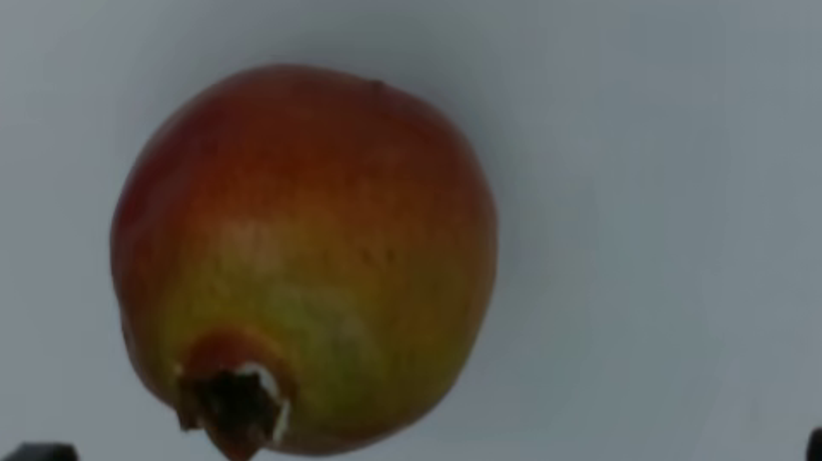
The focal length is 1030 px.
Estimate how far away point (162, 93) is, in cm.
23.2
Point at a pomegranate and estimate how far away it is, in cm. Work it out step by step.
Position in the image: (306, 259)
Edge pixels: (286, 66), (325, 454)
Span in the image = √((325 − 286)² + (454 − 66)²) = 390 px
True span ≈ 7.4 cm
Depth = focal length × true span ÷ span in the image = 1030 × 7.4 ÷ 390 = 19.5 cm
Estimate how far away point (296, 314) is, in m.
0.178
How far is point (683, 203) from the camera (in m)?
0.262
